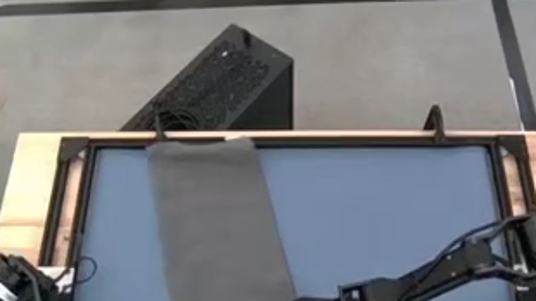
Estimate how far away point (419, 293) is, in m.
0.765
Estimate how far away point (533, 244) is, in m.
0.694
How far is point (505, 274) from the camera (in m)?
0.701
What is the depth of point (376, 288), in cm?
82.2
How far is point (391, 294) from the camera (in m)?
0.800
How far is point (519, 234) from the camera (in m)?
0.716
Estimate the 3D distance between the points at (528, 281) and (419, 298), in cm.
14.5
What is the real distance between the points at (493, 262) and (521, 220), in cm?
7.5
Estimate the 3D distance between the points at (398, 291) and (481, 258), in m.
0.140
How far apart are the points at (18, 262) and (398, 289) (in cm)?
51.1
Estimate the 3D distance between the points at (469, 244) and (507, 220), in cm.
6.0
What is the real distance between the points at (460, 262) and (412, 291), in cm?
8.8
